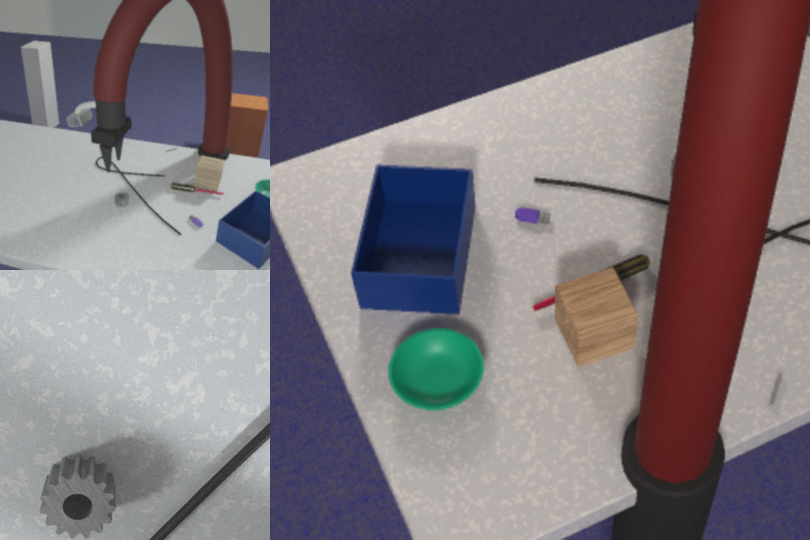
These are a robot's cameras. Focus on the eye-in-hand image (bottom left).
Depth difference? the surface at (111, 537) vs. the surface at (200, 340).
a: 2.3 in b: 1.2 in
=> b
The gear @ (77, 508) — depth?
a: 3.9 in b: 7.8 in c: 1.9 in
=> b
depth from camera for the surface at (135, 342)
a: 7.3 in b: 10.8 in
=> a
Distance of the surface at (24, 390) from the lens?
a: 4.4 in b: 12.6 in c: 7.5 in
=> c
